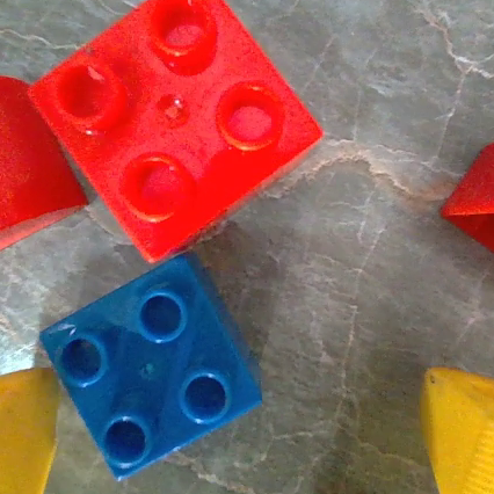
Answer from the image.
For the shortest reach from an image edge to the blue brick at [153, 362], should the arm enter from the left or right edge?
Left
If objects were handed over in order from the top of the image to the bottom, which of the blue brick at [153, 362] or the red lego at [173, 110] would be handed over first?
The red lego
